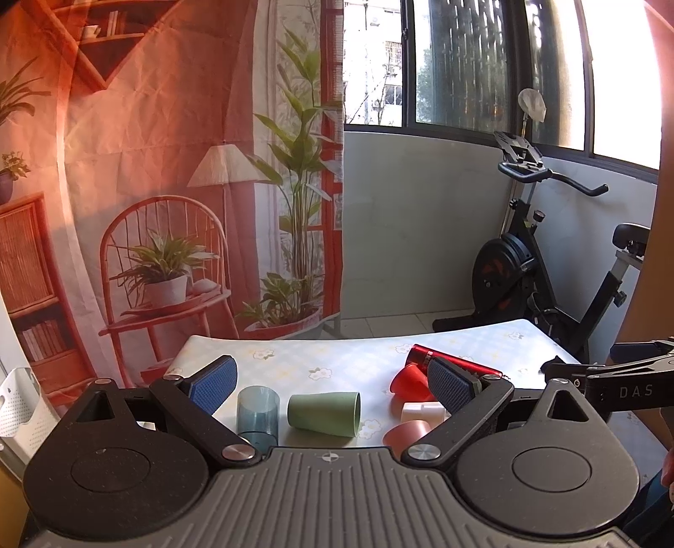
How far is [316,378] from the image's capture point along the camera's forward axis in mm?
583

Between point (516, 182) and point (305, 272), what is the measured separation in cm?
127.6

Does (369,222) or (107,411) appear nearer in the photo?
(107,411)

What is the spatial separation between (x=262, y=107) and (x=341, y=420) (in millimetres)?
903

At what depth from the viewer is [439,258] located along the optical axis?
64.70 inches

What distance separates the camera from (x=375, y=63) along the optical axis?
1.326 metres

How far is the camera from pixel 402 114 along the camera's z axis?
1449 millimetres

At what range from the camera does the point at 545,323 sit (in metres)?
0.864

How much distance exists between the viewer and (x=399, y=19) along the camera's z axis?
1.214 m

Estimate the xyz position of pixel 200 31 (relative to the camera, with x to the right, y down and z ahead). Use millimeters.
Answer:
(-379, -732, 628)

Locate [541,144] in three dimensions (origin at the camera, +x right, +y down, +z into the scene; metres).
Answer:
(1.192, -0.802, 1.369)

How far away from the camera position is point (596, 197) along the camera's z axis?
943 millimetres

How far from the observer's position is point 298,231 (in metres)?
1.124

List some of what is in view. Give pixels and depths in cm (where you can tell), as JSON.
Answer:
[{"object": "red cup", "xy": [407, 382], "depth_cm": 49.8}, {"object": "white basket", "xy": [16, 400]}, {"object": "green cup", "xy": [324, 413], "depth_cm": 43.1}, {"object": "pink cup", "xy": [407, 431], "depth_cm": 38.1}, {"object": "clear blue cup", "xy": [258, 412]}]

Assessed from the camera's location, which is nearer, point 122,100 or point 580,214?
point 122,100

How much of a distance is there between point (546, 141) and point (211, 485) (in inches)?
77.55

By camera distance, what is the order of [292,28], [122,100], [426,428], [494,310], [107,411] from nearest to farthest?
1. [107,411]
2. [426,428]
3. [122,100]
4. [292,28]
5. [494,310]

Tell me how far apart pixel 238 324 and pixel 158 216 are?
480 mm
